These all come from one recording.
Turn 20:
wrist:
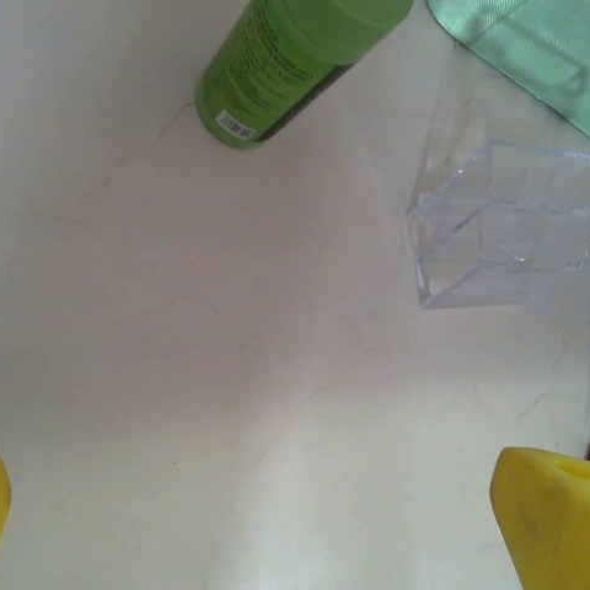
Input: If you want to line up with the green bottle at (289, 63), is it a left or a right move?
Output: right
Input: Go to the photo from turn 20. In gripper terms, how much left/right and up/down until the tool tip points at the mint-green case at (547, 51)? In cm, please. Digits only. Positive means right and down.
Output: +21.3, -8.1
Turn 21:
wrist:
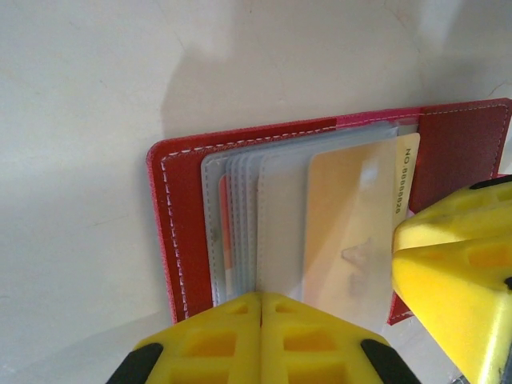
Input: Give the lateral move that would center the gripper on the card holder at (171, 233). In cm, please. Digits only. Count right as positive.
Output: -2.3
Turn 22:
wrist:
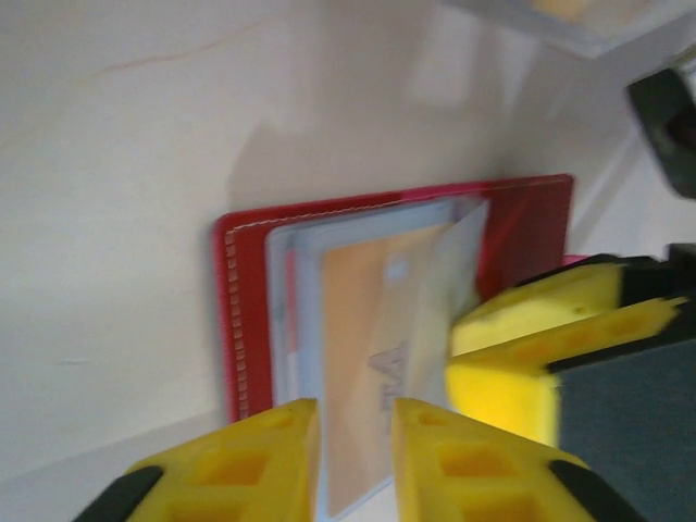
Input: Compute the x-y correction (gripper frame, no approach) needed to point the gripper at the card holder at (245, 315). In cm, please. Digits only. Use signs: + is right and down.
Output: -2.7, -1.5
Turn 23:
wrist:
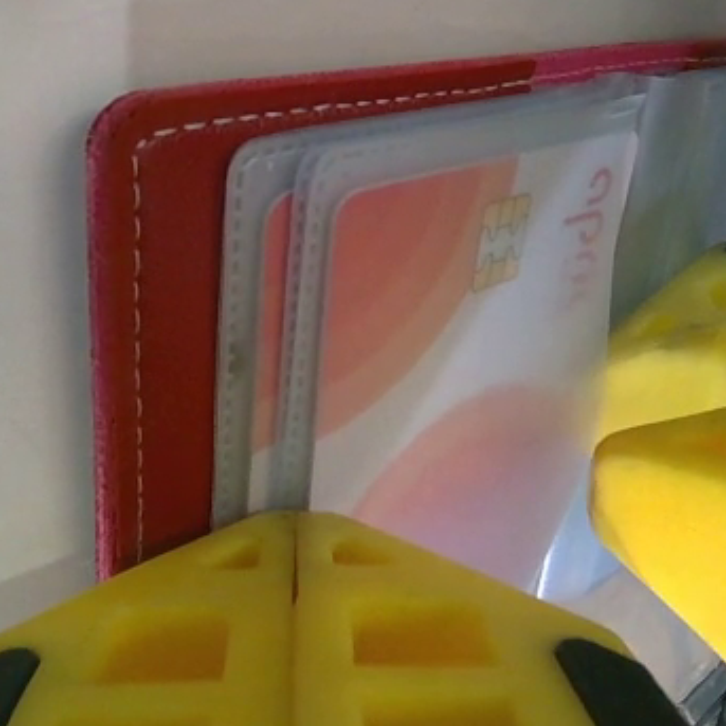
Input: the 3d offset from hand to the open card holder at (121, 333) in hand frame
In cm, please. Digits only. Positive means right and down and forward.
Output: -1.5, -3.4, -0.8
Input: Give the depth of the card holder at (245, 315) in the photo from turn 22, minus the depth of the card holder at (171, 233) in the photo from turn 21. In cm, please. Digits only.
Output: 2.3
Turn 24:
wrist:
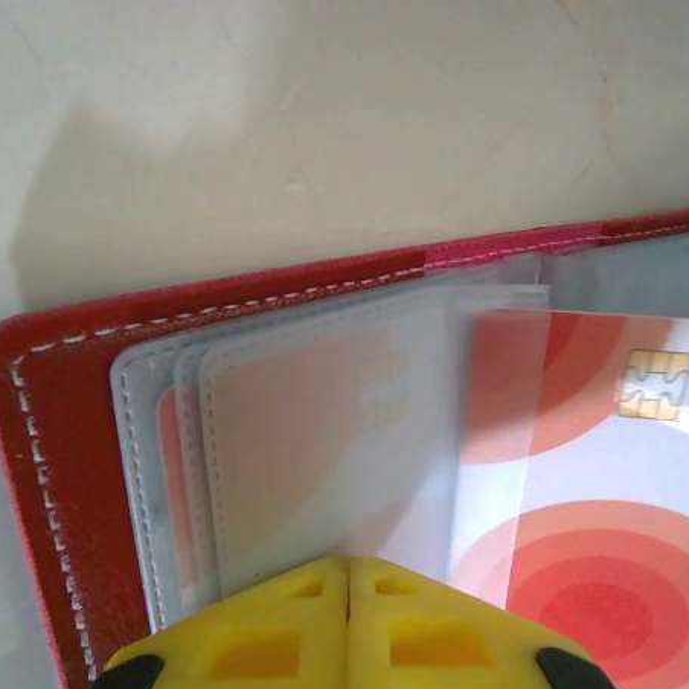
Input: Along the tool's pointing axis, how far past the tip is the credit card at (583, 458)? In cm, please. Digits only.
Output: 1.3
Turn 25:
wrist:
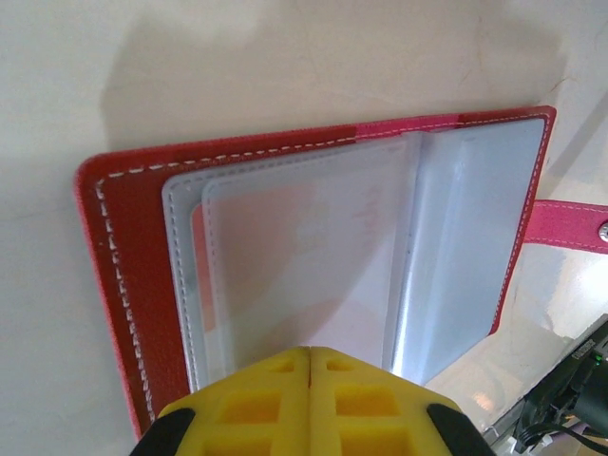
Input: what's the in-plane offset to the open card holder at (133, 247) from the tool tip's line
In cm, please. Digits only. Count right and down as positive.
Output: -3.1, -4.1
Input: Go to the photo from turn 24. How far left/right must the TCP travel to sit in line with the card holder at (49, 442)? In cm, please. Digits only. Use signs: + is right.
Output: -3.2
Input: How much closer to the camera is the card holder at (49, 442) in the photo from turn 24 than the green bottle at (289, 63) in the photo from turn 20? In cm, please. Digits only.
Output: 12.6
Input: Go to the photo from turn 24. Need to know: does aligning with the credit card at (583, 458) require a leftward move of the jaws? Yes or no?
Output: no
